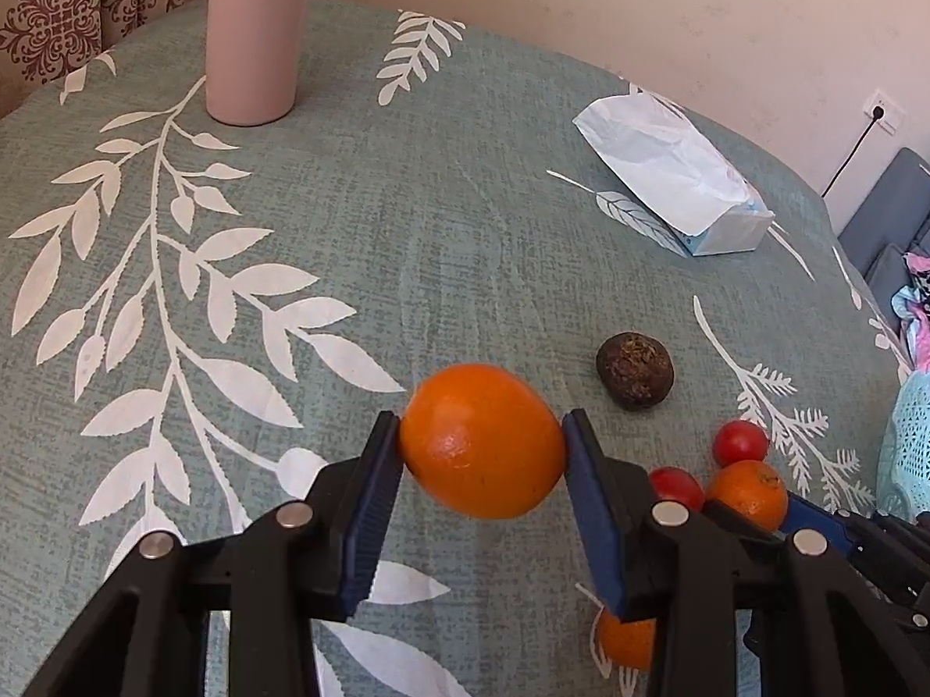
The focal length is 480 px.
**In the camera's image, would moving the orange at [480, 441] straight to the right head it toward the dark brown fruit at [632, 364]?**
yes

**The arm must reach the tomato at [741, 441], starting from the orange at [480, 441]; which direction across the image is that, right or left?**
right

